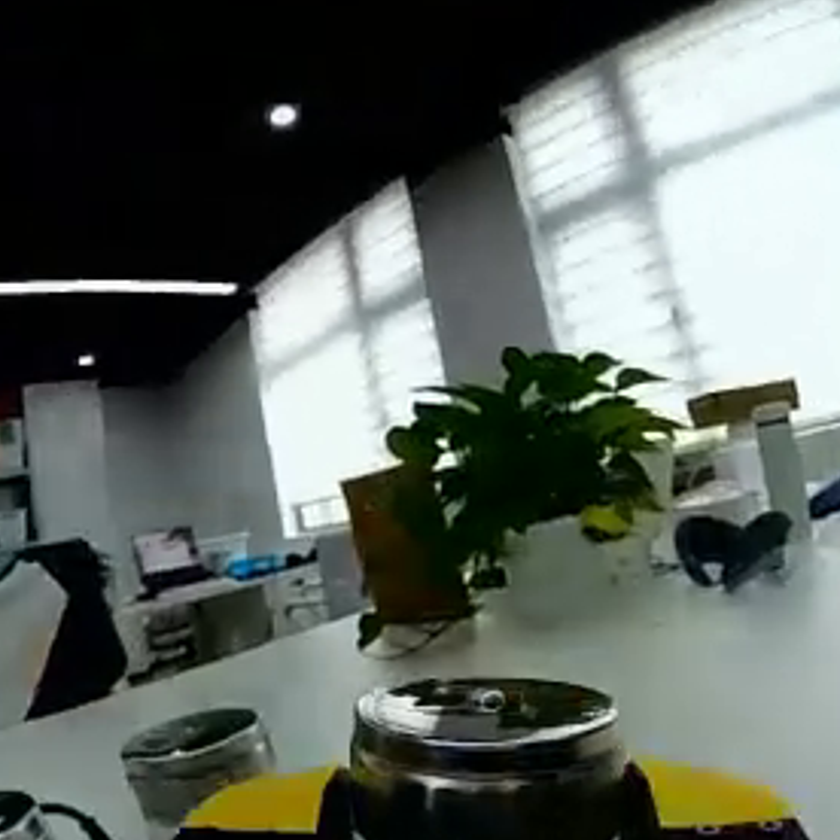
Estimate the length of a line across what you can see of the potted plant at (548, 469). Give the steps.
Actual size ~ 32.2 cm
Edges: (443, 530), (652, 411)
Apparent size = sqrt((652 - 443)**2 + (530 - 411)**2) = 241 px
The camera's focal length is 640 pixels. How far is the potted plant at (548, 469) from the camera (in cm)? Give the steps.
Distance = focal length * actual size / apparent size = 640 * 32.2 / 241 = 85.5 cm
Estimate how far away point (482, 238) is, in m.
2.83
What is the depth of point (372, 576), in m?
1.01
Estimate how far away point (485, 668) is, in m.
0.67
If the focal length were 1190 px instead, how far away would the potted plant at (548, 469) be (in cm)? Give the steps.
Distance = focal length * actual size / apparent size = 1190 * 32.2 / 241 = 159.0 cm
